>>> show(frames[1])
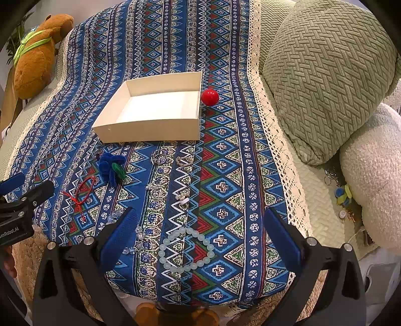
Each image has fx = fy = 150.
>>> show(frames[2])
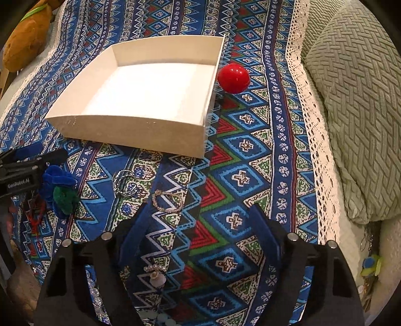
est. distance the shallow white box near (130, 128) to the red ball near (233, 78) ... 10.6 cm
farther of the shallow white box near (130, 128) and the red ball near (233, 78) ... the red ball
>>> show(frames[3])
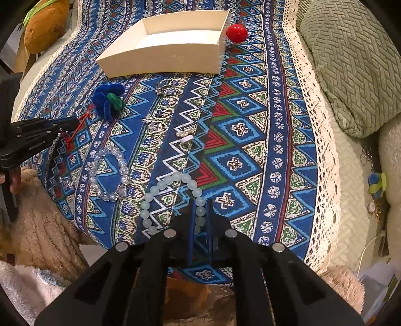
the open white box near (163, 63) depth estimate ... 17.2 cm
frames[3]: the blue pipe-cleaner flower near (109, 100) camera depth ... 15.0 cm
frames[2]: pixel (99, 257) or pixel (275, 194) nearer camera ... pixel (99, 257)
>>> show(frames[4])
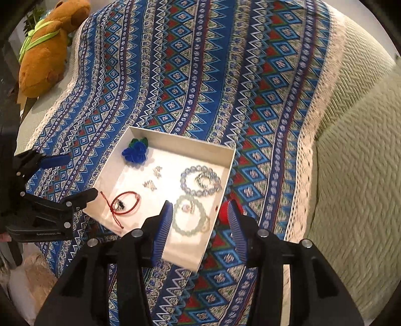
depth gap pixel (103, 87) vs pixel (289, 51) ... 16.8 cm
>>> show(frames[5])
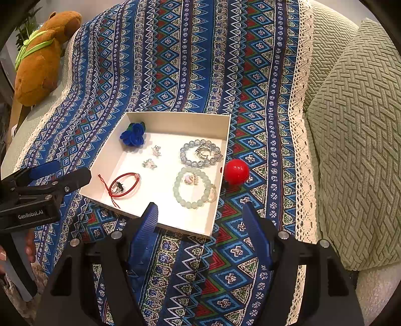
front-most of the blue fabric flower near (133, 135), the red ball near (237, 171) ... the red ball
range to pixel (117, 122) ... 32.9 cm
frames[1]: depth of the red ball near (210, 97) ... 26.2 cm
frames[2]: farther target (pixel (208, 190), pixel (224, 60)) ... pixel (224, 60)
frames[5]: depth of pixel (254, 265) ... 15.6 cm
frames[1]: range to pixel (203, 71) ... 39.7 cm
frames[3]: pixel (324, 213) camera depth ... 11.0 cm
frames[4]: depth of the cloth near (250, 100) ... 28.2 cm
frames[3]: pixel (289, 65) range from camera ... 17.8 cm
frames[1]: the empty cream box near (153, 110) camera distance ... 30.9 cm
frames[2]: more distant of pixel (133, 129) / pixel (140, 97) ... pixel (140, 97)
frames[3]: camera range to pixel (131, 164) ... 15.2 cm
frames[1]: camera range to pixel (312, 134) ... 19.4 cm
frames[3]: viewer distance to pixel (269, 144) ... 14.0 cm
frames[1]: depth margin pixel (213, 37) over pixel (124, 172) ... 12.4 cm
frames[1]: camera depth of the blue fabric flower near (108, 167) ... 19.7 cm
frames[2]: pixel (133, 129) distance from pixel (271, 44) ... 32.8 cm
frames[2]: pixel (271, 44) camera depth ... 22.3 cm
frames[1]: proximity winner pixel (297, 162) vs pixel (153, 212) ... pixel (153, 212)
